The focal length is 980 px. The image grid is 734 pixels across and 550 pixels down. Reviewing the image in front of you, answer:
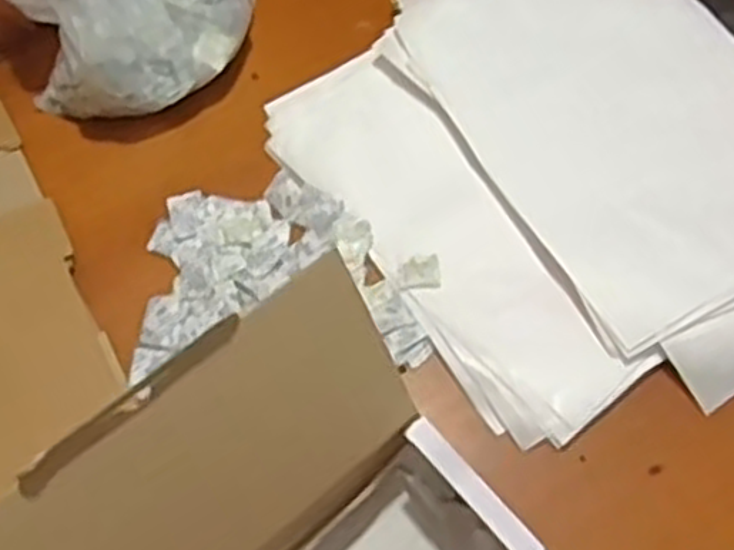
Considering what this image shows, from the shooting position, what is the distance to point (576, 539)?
0.734 m

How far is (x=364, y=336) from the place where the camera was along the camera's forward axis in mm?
603

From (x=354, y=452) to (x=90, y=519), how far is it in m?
0.166

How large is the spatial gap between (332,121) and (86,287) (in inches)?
9.79

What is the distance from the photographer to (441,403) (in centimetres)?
76.4

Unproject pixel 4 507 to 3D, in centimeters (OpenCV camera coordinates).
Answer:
(-19.5, 12.4, 53.3)

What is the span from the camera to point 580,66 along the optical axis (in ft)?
2.806

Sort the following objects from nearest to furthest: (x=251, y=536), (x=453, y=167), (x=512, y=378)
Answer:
(x=251, y=536) → (x=512, y=378) → (x=453, y=167)

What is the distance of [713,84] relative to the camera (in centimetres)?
84.8

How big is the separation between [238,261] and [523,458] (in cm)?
26.3

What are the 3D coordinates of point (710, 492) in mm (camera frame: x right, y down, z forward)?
(243, 152, 737)

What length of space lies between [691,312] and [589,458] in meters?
0.134

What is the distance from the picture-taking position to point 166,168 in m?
0.832

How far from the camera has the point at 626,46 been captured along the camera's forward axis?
866mm

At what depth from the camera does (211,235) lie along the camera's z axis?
2.610 ft

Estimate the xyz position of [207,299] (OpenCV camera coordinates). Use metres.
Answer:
(-0.126, 0.019, 0.774)

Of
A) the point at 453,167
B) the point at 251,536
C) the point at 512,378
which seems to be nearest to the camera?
the point at 251,536

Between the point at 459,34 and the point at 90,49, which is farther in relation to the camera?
the point at 459,34

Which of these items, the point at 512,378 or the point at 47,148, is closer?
the point at 512,378

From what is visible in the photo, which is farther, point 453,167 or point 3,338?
point 453,167

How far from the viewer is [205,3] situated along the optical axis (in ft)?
2.716

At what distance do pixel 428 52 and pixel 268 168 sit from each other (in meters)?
0.174

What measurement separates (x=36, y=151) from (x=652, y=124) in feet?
1.740
